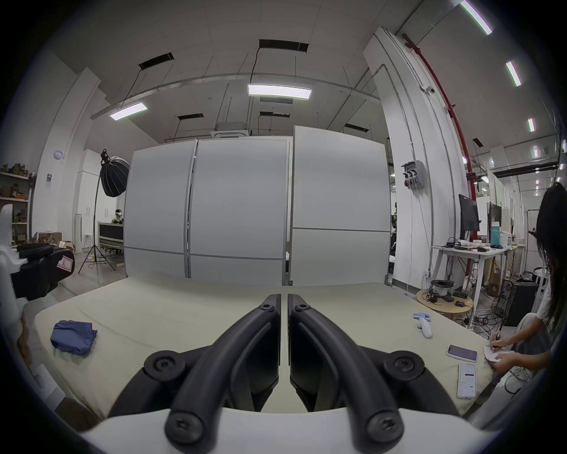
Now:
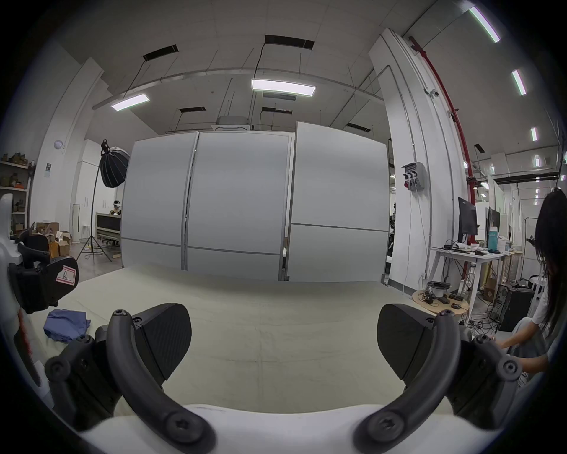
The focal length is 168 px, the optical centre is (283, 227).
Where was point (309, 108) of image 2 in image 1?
[307, 110]
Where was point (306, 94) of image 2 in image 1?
[302, 97]
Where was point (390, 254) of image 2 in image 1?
[393, 254]
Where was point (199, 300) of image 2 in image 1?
[205, 308]
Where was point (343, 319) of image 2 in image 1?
[347, 322]
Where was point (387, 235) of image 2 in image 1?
[389, 235]
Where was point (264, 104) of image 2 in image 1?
[262, 108]
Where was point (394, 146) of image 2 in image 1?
[392, 145]
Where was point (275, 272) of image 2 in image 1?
[279, 276]
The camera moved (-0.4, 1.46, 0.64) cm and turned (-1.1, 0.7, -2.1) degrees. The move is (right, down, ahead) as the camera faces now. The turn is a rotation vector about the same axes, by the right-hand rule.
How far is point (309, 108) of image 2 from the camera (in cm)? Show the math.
Same point in image 1: (307, 110)
Lens distortion: too large to triangulate
Estimated depth ≈ 562.6 cm
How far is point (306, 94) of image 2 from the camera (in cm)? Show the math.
Same point in image 1: (302, 97)
Lens distortion: too large to triangulate
Estimated depth ≈ 265.2 cm
